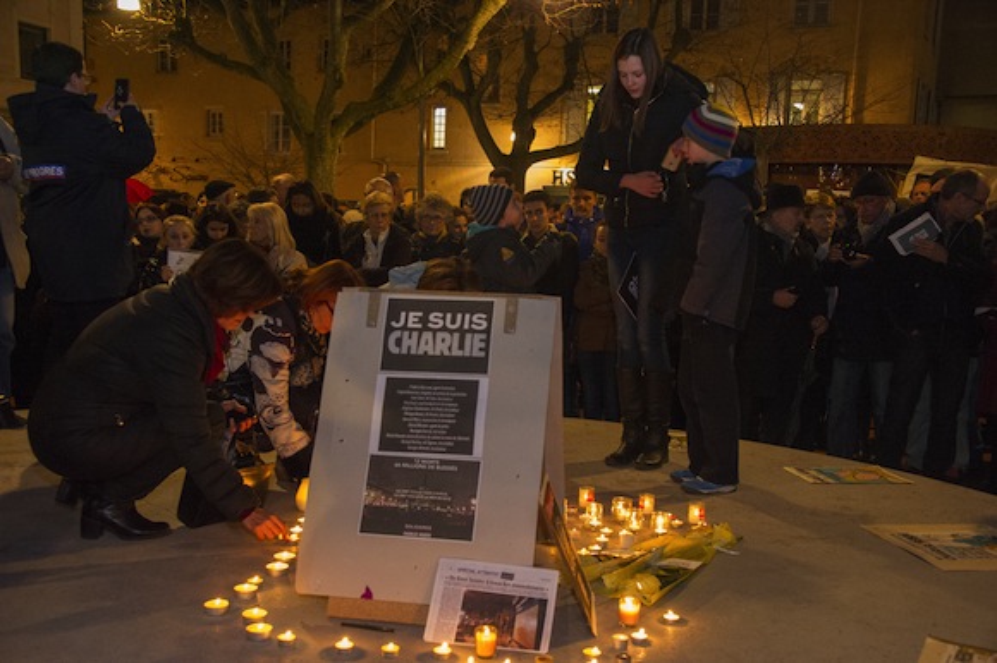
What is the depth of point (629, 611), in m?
3.25
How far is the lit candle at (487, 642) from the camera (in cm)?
296.7
